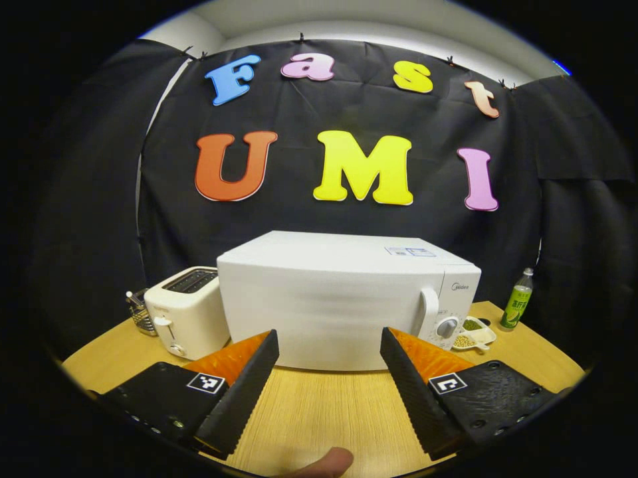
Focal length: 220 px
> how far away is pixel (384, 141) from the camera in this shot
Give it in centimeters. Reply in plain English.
Pixel (384, 141) has a depth from the camera of 61.3 cm.
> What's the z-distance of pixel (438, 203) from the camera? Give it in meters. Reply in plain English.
Measured from the camera, pixel (438, 203) is 0.618 m away.
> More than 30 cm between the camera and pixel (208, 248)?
yes
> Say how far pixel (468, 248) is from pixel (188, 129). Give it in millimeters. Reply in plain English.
The distance separating pixel (468, 248) and pixel (188, 129) is roughly 1191 mm.
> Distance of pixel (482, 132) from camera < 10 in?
no
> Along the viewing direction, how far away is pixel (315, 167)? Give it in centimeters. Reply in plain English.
Measured from the camera, pixel (315, 167) is 63.8 cm away.
